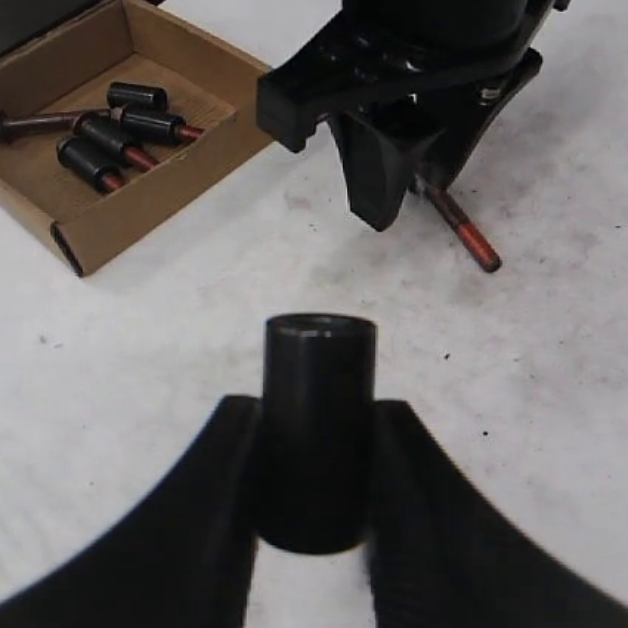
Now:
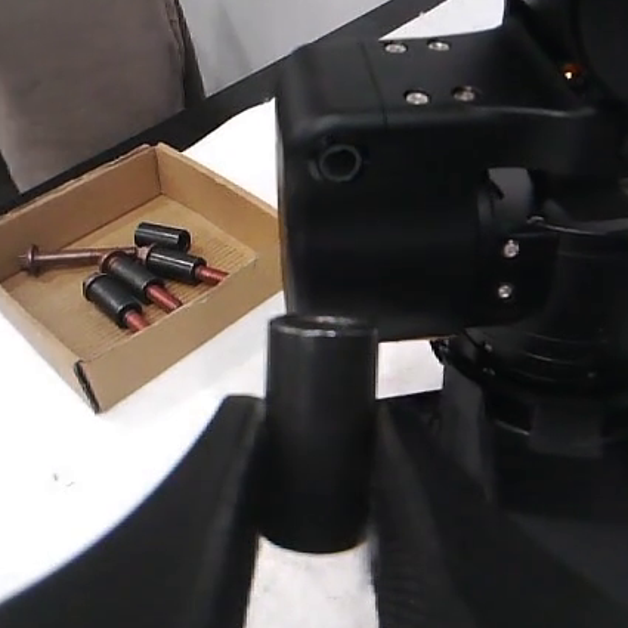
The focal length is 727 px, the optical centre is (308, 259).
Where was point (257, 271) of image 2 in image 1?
[237, 126]
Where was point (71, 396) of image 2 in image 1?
[52, 262]
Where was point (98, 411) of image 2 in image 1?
[81, 275]
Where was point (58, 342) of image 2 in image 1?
[35, 208]
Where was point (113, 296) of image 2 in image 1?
[88, 159]
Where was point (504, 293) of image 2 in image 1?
moved
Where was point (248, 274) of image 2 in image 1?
[228, 129]
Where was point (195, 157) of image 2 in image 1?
[168, 9]
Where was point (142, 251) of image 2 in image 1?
[116, 112]
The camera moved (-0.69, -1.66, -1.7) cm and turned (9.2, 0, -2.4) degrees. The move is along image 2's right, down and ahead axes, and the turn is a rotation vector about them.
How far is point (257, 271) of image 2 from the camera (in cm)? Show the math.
Same point in image 1: (237, 126)
Lens distortion: small
Without the rotation = (237, 126) rotated by (-9.2, 0, 2.4) degrees = (241, 241)
Parallax in y = 241 − 271 = -30 px
Pixels from centre = 241 − 259 = -18 px
Depth = (focal length × move down − pixels from centre × move ahead) ÷ parallax = (727 × (-1.66) − (-18) × (-1.7)) ÷ (-30) = (-1206.82 − 30.6) ÷ (-30) = -1237.42 ÷ (-30) = 41.2 cm
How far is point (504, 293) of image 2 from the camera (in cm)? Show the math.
Same point in image 1: it moved, so can't triangulate
Depth ≈ 17.0 cm
